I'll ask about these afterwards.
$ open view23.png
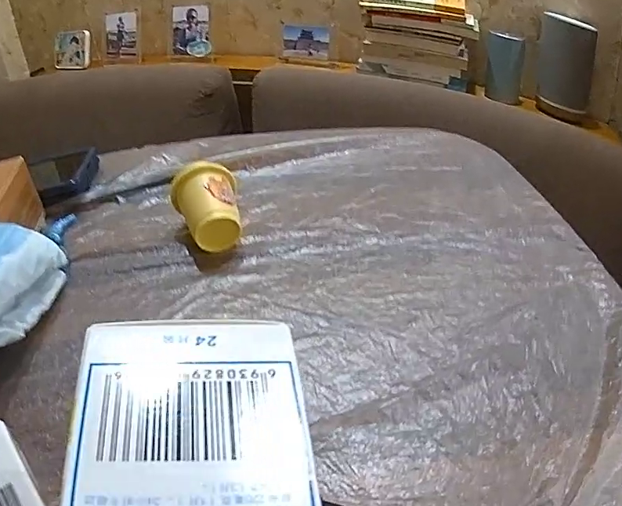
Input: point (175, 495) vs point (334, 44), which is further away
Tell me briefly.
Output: That would be point (334, 44).
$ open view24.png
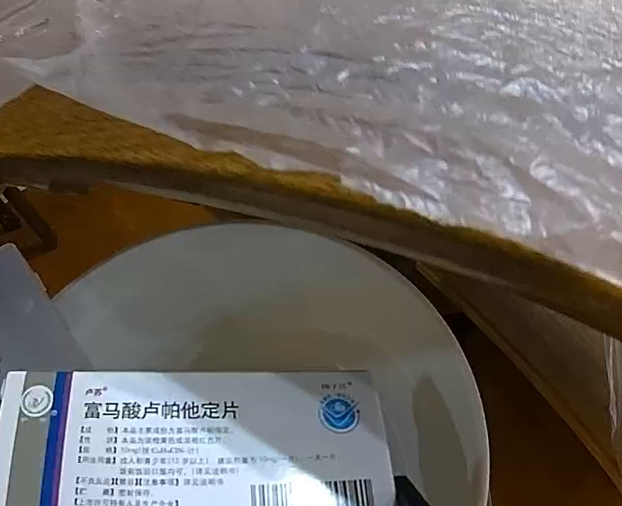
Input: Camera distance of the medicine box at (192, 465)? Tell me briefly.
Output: I'd say 86 mm.
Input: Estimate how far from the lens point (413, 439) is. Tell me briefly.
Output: I'd say 203 mm.
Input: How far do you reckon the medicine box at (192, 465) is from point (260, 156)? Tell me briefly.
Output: Straight line: 60 mm.
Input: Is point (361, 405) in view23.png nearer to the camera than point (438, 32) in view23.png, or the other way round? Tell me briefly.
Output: Pretty sure it's point (361, 405) in view23.png.
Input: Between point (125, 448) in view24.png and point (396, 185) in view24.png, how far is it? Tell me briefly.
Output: They're about 71 mm apart.
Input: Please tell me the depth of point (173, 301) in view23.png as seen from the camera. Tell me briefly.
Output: 204 mm or so.
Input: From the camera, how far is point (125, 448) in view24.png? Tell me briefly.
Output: Roughly 85 mm.
